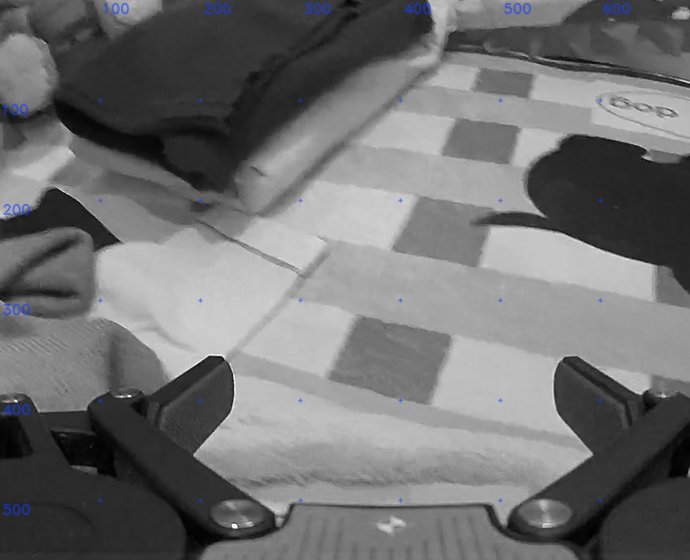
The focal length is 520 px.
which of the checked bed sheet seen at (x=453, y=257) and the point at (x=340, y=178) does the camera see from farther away The point at (x=340, y=178).
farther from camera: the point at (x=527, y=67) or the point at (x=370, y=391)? The point at (x=527, y=67).
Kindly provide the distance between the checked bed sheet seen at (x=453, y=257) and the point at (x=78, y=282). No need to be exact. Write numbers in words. Thirty centimetres.
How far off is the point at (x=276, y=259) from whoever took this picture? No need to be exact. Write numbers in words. Forty-two centimetres.
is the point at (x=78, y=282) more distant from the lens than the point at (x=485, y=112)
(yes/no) No.
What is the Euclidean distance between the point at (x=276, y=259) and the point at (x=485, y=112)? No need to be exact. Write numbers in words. Twenty-nine centimetres.
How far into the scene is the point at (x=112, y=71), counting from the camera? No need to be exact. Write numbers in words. Forty-five centimetres.
